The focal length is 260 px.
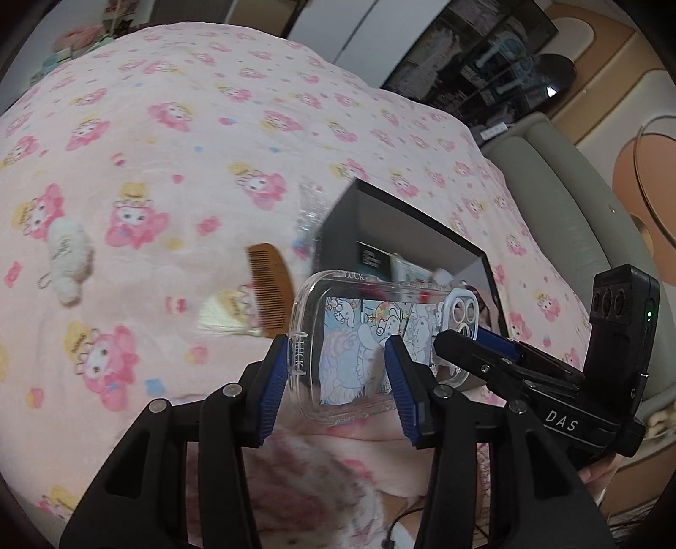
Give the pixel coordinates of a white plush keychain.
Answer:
(68,258)

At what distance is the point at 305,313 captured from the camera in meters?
0.116

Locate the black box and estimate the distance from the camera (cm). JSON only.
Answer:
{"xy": [406, 228], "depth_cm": 39.6}

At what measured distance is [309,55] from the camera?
2.517 feet

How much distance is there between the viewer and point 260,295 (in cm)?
29.3

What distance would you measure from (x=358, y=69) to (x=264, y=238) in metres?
1.802

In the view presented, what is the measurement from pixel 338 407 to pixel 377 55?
201.8 cm

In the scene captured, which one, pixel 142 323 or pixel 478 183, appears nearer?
pixel 142 323

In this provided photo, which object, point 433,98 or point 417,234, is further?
point 433,98

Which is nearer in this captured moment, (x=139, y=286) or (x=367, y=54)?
(x=139, y=286)

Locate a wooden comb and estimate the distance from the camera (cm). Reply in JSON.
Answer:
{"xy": [271, 279], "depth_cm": 30.7}

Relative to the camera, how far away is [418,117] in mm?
979

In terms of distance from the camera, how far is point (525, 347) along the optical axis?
16.3cm

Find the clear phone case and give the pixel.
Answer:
[372,351]

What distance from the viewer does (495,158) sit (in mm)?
1133

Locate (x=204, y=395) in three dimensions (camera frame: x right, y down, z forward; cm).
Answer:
(-12.8, 11.7, 20.9)

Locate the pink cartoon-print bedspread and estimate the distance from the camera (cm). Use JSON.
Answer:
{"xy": [169, 139], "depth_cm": 30.1}

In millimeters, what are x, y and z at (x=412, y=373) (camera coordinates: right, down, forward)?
(28, 36, 89)

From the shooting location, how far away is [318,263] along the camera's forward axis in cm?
34.2

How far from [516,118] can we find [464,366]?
254.0 cm

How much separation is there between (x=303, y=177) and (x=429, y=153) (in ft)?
1.993

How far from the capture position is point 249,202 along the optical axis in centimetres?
34.7
